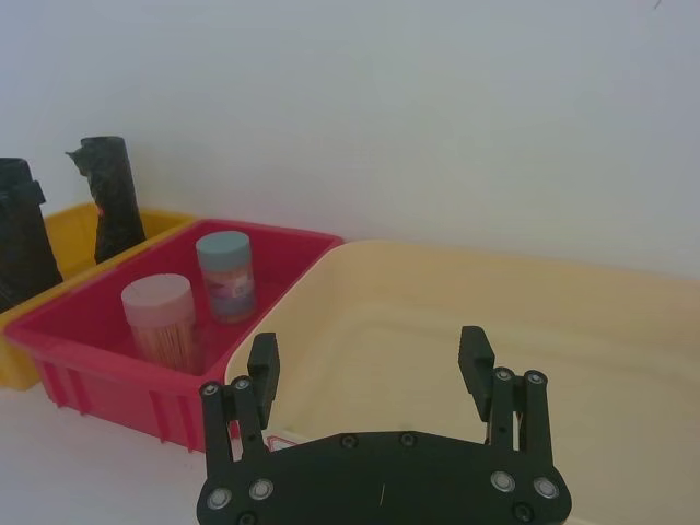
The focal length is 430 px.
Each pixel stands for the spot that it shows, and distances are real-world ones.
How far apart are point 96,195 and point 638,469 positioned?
20.79 inches

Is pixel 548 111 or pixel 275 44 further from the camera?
pixel 275 44

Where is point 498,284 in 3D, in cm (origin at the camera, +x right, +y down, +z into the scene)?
(13.6, 2.1, 40.0)

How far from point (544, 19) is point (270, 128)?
260 millimetres

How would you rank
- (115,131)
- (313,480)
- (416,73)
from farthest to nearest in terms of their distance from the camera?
(115,131) > (416,73) > (313,480)

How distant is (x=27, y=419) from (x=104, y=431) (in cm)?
6.3

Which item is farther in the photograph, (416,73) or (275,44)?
(275,44)

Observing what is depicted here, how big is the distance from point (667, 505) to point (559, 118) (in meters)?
0.277

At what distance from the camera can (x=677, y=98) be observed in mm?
313

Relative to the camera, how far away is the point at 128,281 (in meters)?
0.393

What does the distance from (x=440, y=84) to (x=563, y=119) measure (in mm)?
102

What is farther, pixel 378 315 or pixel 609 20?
pixel 378 315

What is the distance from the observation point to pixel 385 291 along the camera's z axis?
17.06 inches

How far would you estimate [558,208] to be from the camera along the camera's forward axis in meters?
0.370

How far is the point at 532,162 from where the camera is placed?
36.0 cm

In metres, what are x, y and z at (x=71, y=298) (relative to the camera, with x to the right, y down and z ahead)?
(-0.224, 0.029, 0.341)

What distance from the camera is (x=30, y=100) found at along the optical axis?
527 millimetres

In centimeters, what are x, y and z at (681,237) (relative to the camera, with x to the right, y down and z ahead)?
(27.3, -2.0, 35.2)

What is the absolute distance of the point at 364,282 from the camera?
43.1cm

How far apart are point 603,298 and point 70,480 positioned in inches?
16.91

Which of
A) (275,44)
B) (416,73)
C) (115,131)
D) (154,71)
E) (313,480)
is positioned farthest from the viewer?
(115,131)

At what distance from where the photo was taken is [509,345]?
0.393 metres

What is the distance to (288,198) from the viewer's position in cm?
46.5
